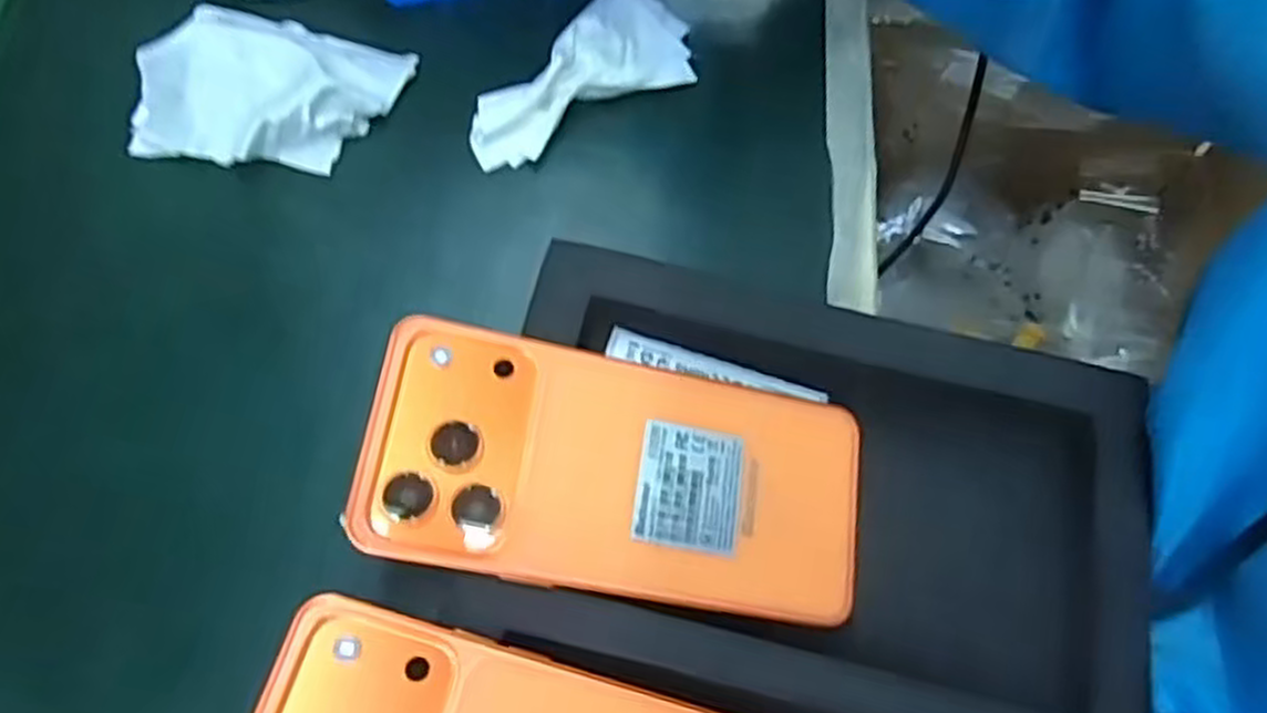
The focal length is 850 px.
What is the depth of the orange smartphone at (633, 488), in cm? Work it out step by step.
Edges: (364, 432), (856, 531)
Physical span across the view ≈ 16.3 cm
Span in the image = √((856 − 364)² + (531 − 432)²) = 502 px
Depth = focal length × physical span ÷ span in the image = 850 × 16.3 ÷ 502 = 27.6 cm
